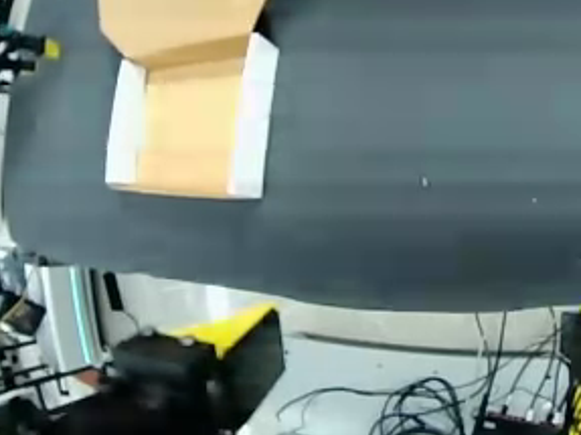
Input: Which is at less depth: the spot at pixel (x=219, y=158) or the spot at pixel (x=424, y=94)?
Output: The spot at pixel (x=424, y=94) is nearer.
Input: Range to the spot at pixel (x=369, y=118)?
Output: I'd say 34.1 cm.
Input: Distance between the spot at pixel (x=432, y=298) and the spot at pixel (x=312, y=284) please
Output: About 10.6 cm.
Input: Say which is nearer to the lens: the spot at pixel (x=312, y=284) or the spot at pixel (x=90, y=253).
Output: That's the spot at pixel (x=312, y=284).
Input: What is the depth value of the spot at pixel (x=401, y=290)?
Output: 33.3 cm, roughly.
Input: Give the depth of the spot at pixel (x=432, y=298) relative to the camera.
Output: That's 32.1 cm.
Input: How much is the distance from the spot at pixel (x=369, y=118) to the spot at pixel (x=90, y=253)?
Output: The distance is about 44.4 cm.
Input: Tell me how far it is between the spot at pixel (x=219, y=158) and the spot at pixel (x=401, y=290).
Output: I get 21.7 cm.
